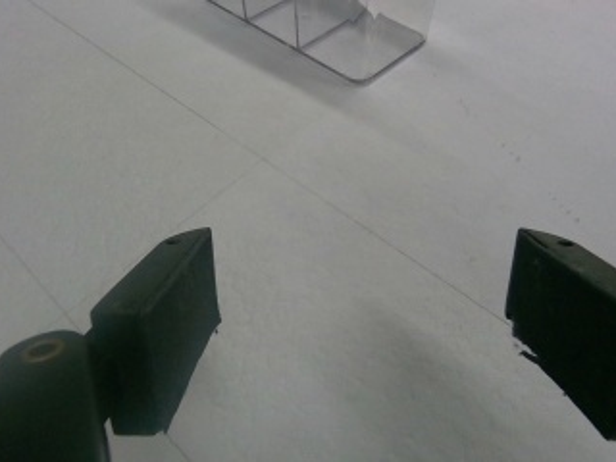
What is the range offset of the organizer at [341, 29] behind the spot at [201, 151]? 49 mm
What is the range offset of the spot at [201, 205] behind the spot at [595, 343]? 98 mm
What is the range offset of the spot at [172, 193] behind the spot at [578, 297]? 98 mm
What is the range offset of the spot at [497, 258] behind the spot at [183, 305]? 69 mm
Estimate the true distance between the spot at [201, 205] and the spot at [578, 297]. 133 mm
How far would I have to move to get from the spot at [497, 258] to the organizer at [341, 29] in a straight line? 157 mm
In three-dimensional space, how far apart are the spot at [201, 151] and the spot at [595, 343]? 159 mm
